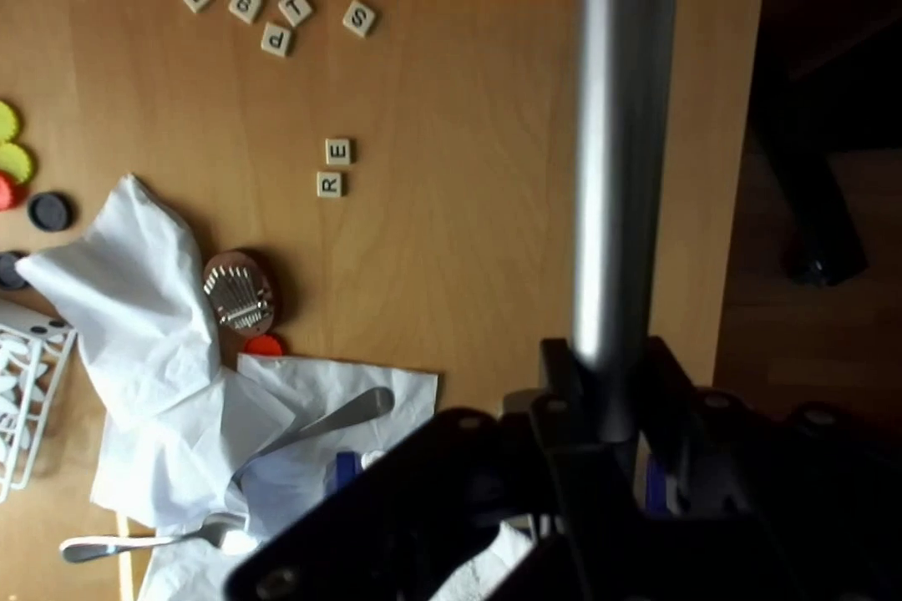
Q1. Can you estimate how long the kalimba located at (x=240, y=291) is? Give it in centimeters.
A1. 6.9 cm

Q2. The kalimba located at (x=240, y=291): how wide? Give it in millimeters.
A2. 49 mm

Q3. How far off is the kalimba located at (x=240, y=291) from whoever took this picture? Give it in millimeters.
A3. 477 mm

